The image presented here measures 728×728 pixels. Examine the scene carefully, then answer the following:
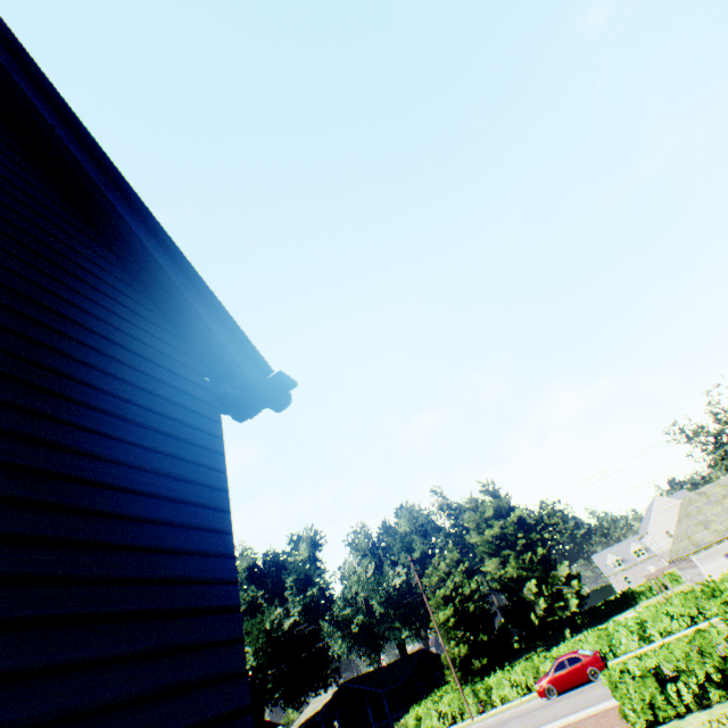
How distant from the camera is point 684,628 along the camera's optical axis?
84.0 feet

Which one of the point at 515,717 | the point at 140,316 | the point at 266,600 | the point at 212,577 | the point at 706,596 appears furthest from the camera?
the point at 266,600

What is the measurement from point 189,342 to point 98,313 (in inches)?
33.4

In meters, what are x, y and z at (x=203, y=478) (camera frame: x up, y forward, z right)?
(-0.86, 2.74, -1.21)

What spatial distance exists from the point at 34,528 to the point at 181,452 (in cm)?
104

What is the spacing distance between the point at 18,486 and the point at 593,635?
122 feet

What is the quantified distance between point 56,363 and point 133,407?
0.52 meters

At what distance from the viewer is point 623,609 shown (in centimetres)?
5694

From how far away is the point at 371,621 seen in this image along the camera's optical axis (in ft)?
191

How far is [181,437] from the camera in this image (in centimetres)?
279

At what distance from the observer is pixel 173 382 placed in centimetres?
306

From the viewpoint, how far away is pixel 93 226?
10.8 ft

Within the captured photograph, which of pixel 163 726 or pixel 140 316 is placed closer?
pixel 163 726

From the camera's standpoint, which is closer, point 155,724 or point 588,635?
point 155,724

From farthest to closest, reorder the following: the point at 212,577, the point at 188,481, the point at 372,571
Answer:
the point at 372,571
the point at 188,481
the point at 212,577

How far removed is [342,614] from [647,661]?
5591 centimetres

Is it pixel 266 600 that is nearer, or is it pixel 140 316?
pixel 140 316

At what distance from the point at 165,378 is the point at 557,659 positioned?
32.5 metres

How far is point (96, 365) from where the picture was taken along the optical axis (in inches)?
97.9

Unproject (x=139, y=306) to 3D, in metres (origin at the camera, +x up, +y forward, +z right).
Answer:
(0.51, 3.25, -2.00)

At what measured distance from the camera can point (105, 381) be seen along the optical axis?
97.5 inches

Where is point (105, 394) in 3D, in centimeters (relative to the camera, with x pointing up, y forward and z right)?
(-20, 242, -172)

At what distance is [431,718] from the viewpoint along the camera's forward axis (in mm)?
29250
